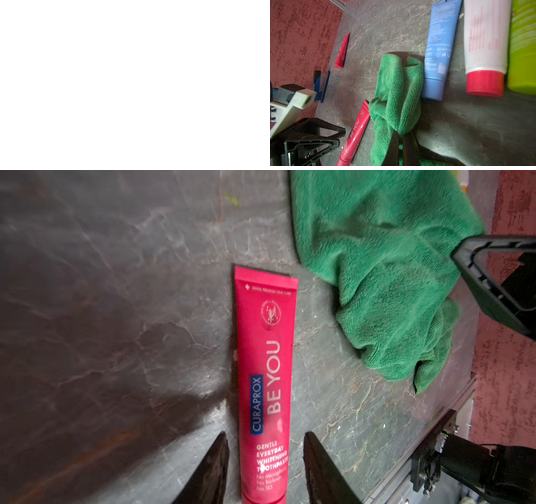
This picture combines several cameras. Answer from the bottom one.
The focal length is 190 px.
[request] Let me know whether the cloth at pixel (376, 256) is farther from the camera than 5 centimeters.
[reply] yes
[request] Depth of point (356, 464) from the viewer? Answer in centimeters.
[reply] It's 21.7 centimeters away.
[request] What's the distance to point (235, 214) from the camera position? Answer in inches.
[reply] Maybe 4.2 inches.
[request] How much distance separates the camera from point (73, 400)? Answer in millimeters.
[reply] I'd estimate 79 millimeters.
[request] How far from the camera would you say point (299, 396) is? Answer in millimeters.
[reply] About 151 millimeters.
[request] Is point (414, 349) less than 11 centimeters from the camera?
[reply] no
